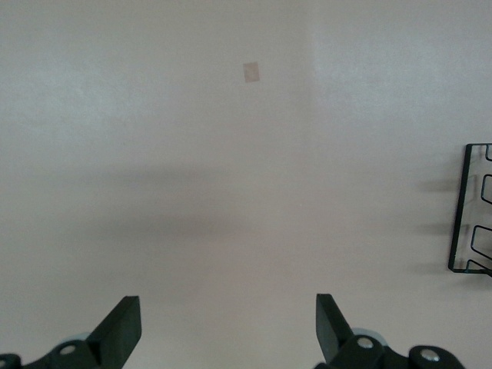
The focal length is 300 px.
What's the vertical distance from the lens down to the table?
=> It's 51.2cm up.
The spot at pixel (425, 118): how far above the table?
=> It's 0.0cm up.
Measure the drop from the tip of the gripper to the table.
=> The tips are 36.7cm up.
